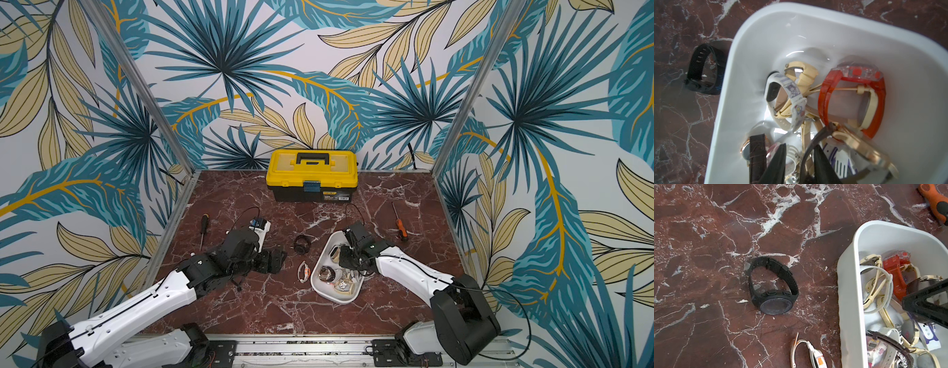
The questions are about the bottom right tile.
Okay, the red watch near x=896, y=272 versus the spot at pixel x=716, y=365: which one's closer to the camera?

Going with the spot at pixel x=716, y=365.

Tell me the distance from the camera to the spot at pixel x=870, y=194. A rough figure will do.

The spot at pixel x=870, y=194 sits about 43 cm away.

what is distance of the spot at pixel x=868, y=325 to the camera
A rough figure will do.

It's 31 cm away.

